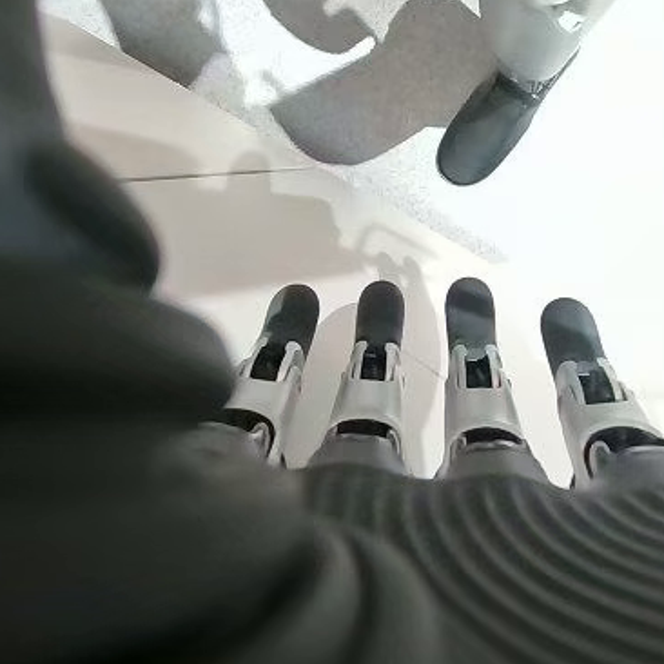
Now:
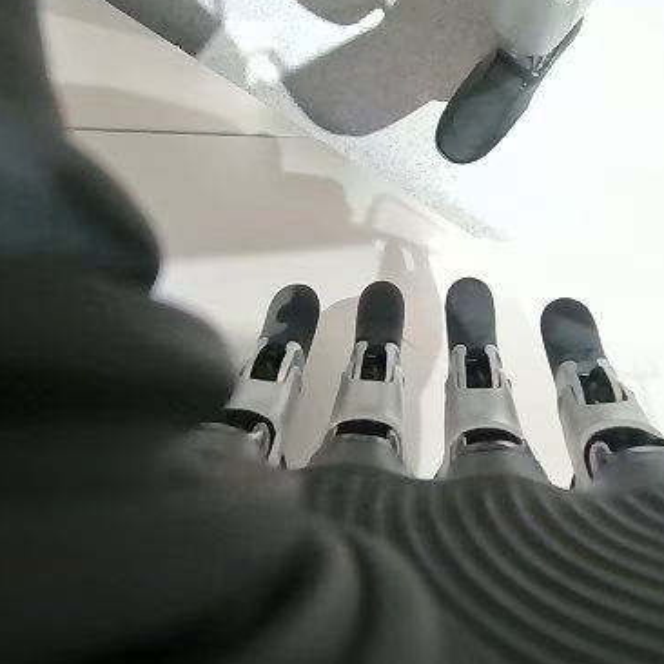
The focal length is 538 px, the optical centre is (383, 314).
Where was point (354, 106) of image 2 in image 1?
[354, 133]
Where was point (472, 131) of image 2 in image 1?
[473, 153]
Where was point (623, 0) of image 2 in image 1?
[616, 19]
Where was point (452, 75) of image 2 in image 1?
[451, 100]
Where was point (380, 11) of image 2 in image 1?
[371, 39]
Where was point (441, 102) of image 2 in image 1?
[440, 128]
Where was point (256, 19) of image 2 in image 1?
[252, 52]
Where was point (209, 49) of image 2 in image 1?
[206, 82]
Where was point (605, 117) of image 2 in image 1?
[604, 133]
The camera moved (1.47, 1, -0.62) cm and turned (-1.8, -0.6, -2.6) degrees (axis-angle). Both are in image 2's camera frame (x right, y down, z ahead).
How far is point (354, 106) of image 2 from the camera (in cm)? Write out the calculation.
In image 1: (354, 133)
Lens distortion: small
Without the rotation = (354, 133) rotated by (1.8, 0.6, 2.6) degrees = (368, 113)
Disparity in x = 368 - 354 = 14 px
Pixels from centre = 368 - 383 = -15 px
Depth = (focal length * move right - pixels from centre * move ahead) / disparity = (538 * 1.47 - (-15) * (-0.62)) / 14 = (790.86 - 9.3) / 14 = 781.56 / 14 = 55.8 cm
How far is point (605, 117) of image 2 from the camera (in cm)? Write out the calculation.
In image 1: (604, 133)
Lens distortion: small
Without the rotation = (604, 133) rotated by (1.8, 0.6, 2.6) degrees = (622, 124)
Disparity in x = 622 - 605 = 17 px
Pixels from centre = 622 - 383 = 239 px
Depth = (focal length * move right - pixels from centre * move ahead) / disparity = (538 * 1.47 - 239 * (-0.62)) / 17 = (790.86 - (-148.18)) / 17 = 939.04 / 17 = 55.2 cm
